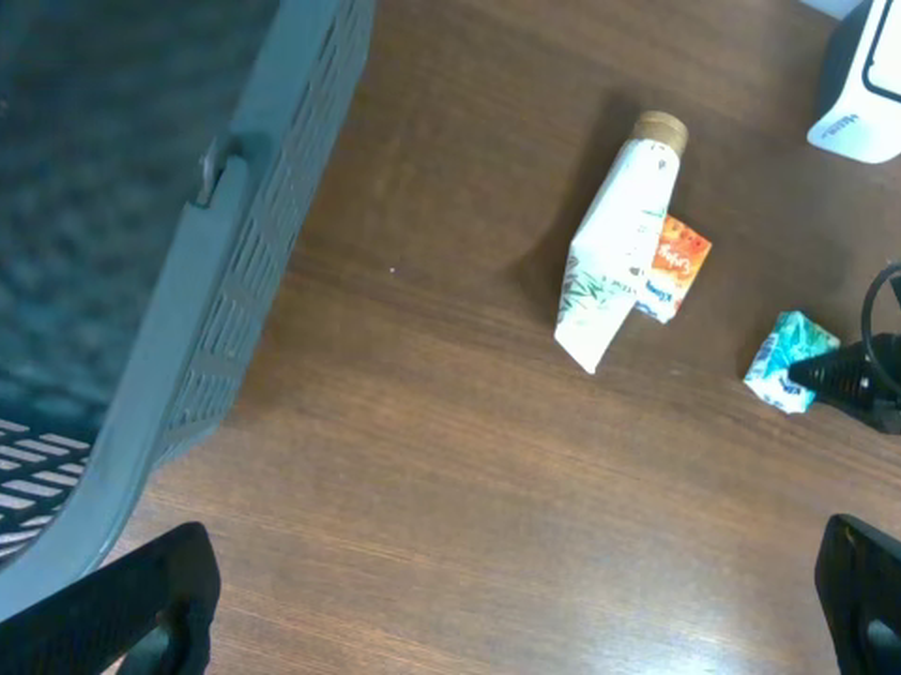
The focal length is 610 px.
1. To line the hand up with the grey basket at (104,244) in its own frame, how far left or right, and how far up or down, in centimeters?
29.1 centimeters left, 5.3 centimeters down
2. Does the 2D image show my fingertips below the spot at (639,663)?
no
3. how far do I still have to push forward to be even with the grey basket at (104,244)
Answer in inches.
13.1 inches
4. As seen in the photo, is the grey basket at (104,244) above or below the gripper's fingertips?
above
